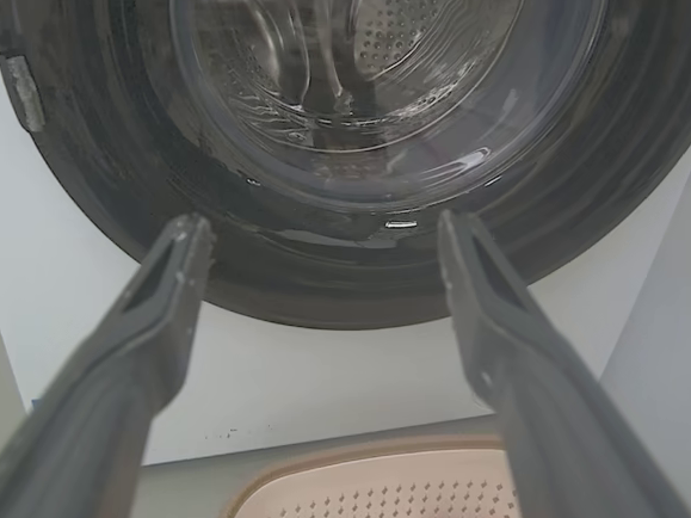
Prompt: What is the depth separation between the point at (1, 34) and the point at (550, 96), the farther of the two?
Response: ~13.3 cm

Prompt: What is the depth separation between the point at (79, 306) and the point at (462, 509), the farther of the two?
Response: ~8.0 cm

Prompt: What is the depth separation between the point at (92, 217) and the point at (264, 245), the farther of the two?
Response: ~6.1 cm

Prompt: How far away does the point at (319, 86) sit from the point where this was shot?
Response: ~46.1 cm

Prompt: How far from the point at (550, 96) is the point at (319, 86)?
Response: ~18.4 cm

